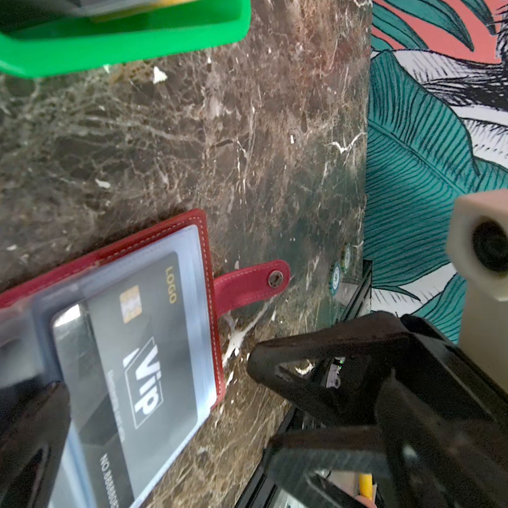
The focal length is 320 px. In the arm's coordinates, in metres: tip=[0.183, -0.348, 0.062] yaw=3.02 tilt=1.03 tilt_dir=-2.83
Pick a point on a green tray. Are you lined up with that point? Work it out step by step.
Green tray: pixel (70, 52)
Going straight down, the gripper lands at: (126, 360)
Error right in the image ≈ -0.036 m
Error up in the image ≈ 0.082 m
Image right, in the arm's axes = (cos(yaw), sin(yaw)) = (cos(3.02), sin(3.02)) = (-0.993, 0.121)
Image up, in the arm's axes = (-sin(yaw), cos(yaw)) = (-0.121, -0.993)
Move = error right × image right + error up × image up = -0.036 × (-0.993, 0.121) + 0.082 × (-0.121, -0.993) = (0.026, -0.086) m
Target = tip + move = (0.183, -0.348) + (0.026, -0.086) = (0.209, -0.434) m
Length of the move = √(0.026² + (-0.086)²) = 0.090 m
Lined up (within 0.02 m)? 0.090 ≥ 0.02, so no
